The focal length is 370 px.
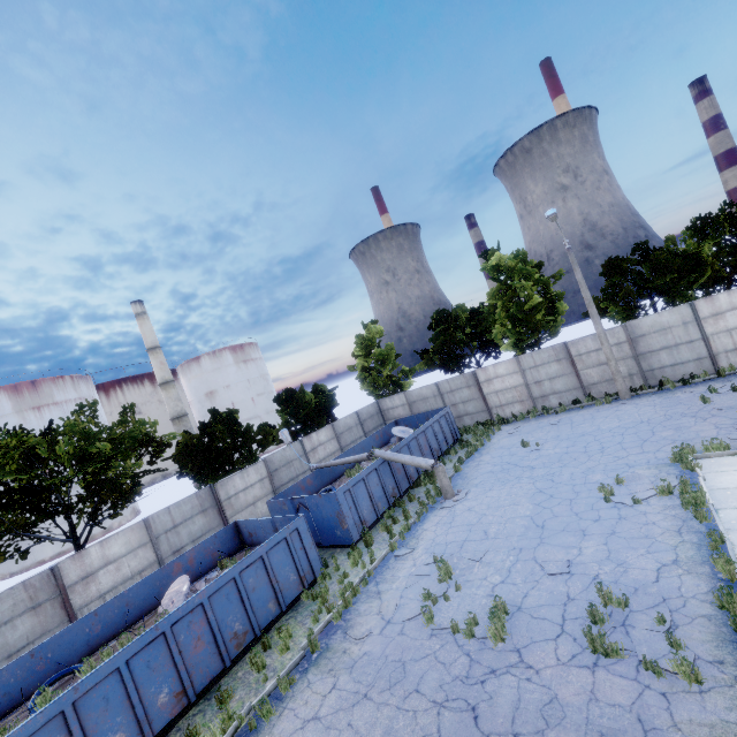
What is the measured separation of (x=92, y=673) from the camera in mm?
7668

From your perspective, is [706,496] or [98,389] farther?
[98,389]

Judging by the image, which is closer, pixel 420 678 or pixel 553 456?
pixel 420 678

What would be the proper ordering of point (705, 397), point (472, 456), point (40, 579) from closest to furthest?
point (40, 579), point (705, 397), point (472, 456)

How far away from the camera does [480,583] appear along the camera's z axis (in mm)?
9531

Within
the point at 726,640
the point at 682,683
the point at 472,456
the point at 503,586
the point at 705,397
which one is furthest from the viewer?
the point at 472,456

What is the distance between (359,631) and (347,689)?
5.05ft

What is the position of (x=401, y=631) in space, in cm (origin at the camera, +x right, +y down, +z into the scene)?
(79, 635, 889)

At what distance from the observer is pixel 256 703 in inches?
306

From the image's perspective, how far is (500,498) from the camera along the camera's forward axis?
13.8 meters

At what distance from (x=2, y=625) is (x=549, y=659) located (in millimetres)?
15631

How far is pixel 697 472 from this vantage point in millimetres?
10703

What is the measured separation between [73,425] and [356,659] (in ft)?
52.1

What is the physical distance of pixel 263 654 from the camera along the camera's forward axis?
9414mm

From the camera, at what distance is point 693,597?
695cm

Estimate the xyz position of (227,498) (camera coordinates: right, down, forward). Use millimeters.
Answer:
(-6873, 6312, 17953)

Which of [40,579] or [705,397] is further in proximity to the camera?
[705,397]

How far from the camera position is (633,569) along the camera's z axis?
320 inches

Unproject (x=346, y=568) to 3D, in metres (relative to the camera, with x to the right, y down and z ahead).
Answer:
(-0.78, 6.98, 12.88)

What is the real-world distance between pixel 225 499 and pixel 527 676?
49.0 feet

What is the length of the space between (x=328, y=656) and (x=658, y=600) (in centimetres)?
726

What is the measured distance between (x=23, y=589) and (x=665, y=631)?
17.5 meters

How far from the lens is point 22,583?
11984 millimetres
